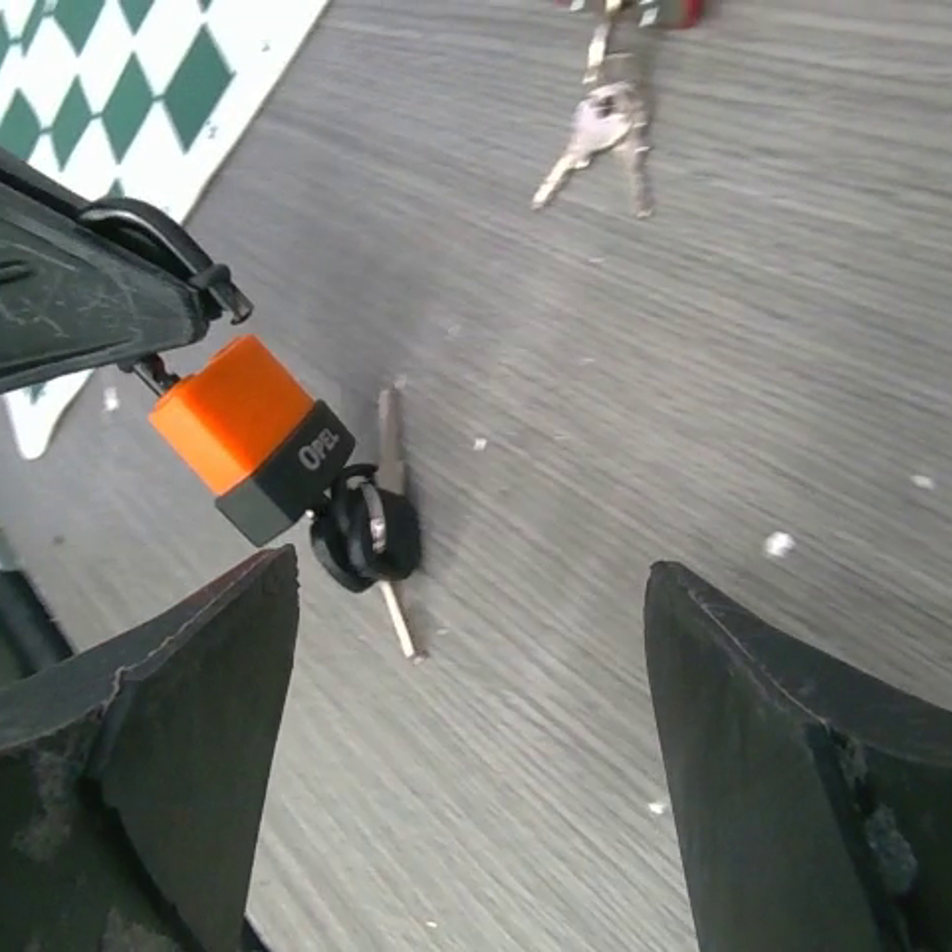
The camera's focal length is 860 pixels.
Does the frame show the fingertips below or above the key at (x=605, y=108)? Below.
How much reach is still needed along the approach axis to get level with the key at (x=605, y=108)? Approx. 4.4in.
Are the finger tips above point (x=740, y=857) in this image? Yes.
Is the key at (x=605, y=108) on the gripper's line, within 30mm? No.
